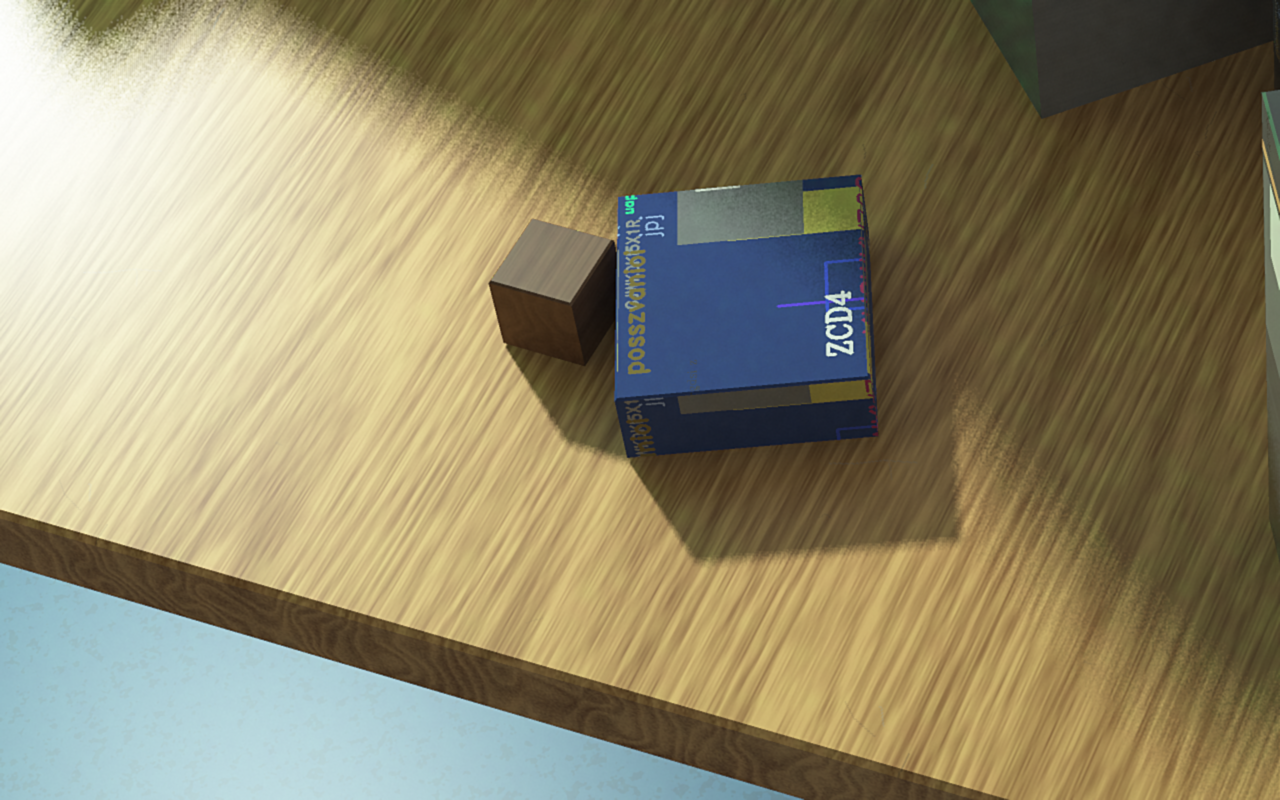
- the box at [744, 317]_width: 79 mm.
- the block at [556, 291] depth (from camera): 1129 mm.
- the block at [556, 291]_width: 41 mm.
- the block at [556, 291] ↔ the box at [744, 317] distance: 61 mm.
